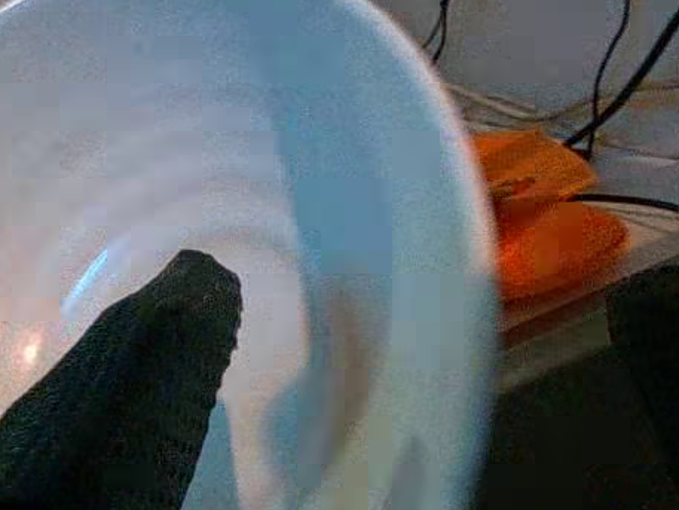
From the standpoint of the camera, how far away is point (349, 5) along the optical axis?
0.109m

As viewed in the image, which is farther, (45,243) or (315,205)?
(45,243)

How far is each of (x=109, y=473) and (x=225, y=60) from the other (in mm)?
103

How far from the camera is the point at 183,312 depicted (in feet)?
0.277

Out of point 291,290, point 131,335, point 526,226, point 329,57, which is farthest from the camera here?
point 526,226

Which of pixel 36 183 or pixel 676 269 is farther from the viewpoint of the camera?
pixel 36 183

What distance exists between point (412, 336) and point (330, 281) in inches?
1.40

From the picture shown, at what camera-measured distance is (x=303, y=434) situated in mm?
131

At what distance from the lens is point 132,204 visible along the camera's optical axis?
0.166m

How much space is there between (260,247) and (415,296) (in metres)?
0.058

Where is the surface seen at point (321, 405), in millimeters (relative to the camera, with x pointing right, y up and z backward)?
(-4, -32, -130)

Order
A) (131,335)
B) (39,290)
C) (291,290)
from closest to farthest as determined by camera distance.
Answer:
(131,335) → (291,290) → (39,290)

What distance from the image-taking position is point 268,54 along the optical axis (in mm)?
133

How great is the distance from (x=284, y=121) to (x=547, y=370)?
20.3 cm

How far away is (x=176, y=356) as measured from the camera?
8.0cm

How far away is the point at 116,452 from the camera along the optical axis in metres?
0.065

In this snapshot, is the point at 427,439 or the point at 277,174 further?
the point at 277,174

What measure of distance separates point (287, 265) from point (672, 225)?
1.166ft

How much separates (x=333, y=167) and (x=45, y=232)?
0.284 feet

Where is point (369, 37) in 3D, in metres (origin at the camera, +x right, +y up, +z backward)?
(0.006, 0.040, -0.107)

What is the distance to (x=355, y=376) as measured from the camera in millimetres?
123

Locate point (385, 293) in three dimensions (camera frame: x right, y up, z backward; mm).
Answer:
(9, -7, -117)

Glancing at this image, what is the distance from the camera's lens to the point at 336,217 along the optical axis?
5.19 inches
